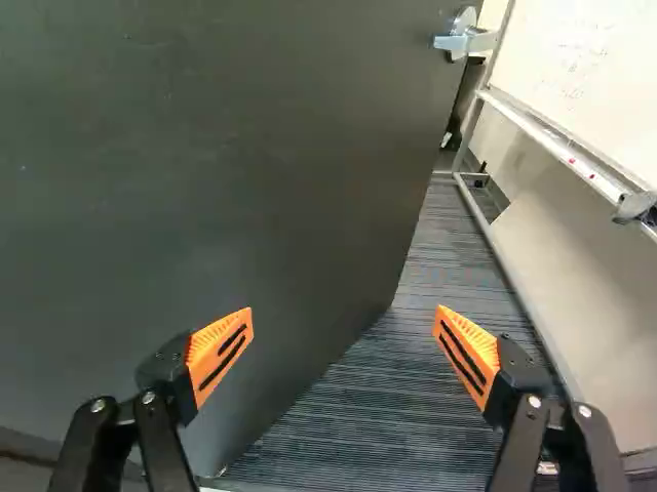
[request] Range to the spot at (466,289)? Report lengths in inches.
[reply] approx. 50.3 inches
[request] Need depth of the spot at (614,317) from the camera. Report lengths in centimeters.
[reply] approx. 78.6 centimeters
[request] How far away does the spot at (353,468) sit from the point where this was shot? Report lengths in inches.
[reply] approx. 30.6 inches
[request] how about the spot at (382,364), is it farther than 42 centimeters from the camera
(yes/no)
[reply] yes
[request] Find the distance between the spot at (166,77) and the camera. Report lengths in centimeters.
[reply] approx. 20.9 centimeters
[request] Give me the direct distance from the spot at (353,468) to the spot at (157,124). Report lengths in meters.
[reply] approx. 1.006 meters
